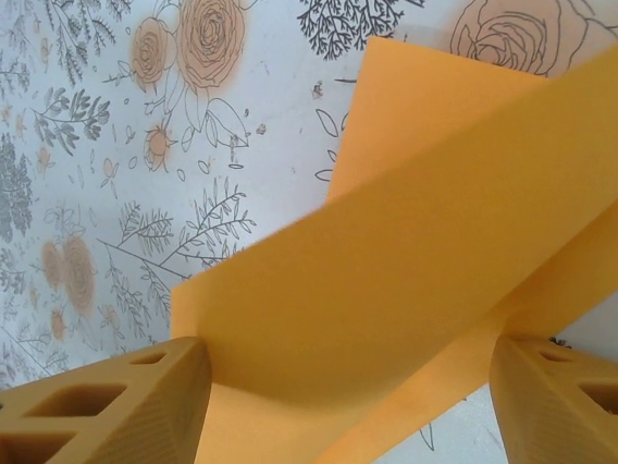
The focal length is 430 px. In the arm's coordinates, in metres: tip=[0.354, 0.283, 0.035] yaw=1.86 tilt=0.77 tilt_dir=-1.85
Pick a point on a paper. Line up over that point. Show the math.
Paper: at (435, 257)
Going straight down, the gripper lands at: (351, 358)
Gap right in the image ≈ 0.020 m
Gap up in the image ≈ 0.024 m
Image right, in the arm's axes = (cos(yaw), sin(yaw)) = (cos(1.86), sin(1.86)) = (-0.285, 0.958)
Image up, in the arm's axes = (-sin(yaw), cos(yaw)) = (-0.958, -0.285)
Move = gap right × image right + gap up × image up = 0.020 × (-0.285, 0.958) + 0.024 × (-0.958, -0.285) = (-0.029, 0.012) m
Target = tip + move = (0.354, 0.283) + (-0.029, 0.012) = (0.325, 0.295) m
Distance to move = √((-0.029)² + 0.012²) = 0.031 m
Lined up to begin with (within 0.02 m)? 0.031 ≥ 0.02, so no
